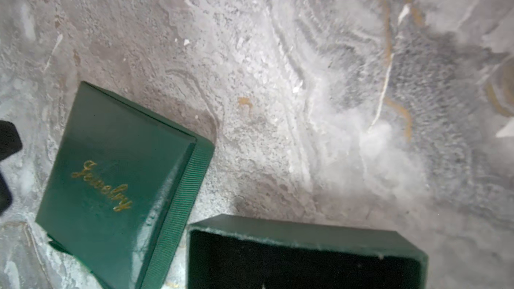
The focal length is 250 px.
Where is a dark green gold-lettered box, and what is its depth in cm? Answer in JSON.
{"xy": [130, 166], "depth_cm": 12.1}
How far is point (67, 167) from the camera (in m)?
0.134
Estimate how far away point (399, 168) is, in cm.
10.5
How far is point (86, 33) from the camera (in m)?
0.164
